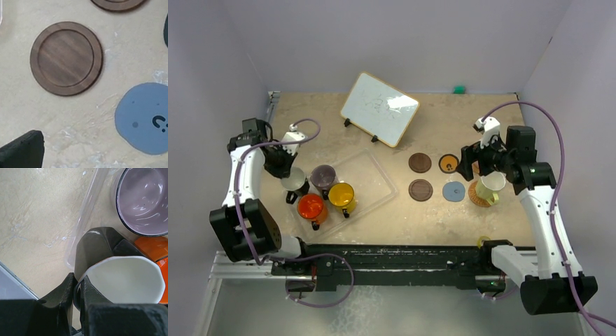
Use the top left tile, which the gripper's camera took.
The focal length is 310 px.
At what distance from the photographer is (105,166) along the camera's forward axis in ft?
1.198

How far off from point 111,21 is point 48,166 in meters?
0.192

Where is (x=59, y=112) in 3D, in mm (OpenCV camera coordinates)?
(-29, 35, 384)

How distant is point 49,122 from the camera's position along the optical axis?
387mm

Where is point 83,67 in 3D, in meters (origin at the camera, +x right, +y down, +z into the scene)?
(0.001, -0.020, 0.375)

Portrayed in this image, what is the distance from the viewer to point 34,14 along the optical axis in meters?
0.401

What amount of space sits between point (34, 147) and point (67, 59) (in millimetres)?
249

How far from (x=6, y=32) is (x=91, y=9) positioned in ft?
0.364

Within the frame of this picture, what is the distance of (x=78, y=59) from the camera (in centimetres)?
37.7

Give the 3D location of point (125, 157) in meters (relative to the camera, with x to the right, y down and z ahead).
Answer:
(0.049, 0.087, 0.360)

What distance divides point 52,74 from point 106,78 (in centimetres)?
6.5

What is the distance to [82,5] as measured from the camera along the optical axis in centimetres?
38.7

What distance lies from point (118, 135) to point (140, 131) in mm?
27

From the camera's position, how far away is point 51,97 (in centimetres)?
38.8

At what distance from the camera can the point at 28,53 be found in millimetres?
400

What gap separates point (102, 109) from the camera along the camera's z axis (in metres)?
0.371

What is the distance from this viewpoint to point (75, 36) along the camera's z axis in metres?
0.381

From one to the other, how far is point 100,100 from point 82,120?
33mm
